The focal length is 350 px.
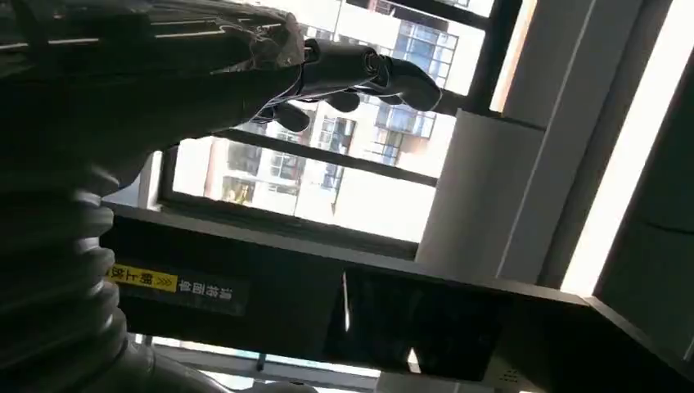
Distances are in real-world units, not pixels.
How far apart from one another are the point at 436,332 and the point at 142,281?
1.254 feet

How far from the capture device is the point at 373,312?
1.496 ft

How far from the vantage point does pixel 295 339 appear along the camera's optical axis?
458 mm

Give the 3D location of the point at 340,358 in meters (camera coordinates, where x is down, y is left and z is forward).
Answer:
(0.214, 0.017, 0.466)

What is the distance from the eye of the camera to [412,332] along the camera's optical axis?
464 mm

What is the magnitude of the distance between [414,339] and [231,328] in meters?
0.240

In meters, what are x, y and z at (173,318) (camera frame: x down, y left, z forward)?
(0.154, 0.228, 0.443)

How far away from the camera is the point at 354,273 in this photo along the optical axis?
444 mm

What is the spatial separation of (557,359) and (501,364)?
0.264 feet

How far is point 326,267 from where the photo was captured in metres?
0.441

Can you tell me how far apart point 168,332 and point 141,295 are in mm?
59

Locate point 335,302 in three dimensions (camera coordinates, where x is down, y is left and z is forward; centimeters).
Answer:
(13.5, 2.2, 45.1)

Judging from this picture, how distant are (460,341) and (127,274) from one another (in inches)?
17.21

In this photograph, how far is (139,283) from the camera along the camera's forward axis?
43.3cm

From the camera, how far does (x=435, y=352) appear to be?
471mm

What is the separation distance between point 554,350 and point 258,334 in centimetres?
40.5

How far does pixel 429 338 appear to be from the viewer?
1.531ft

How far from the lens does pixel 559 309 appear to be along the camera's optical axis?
47.0 cm
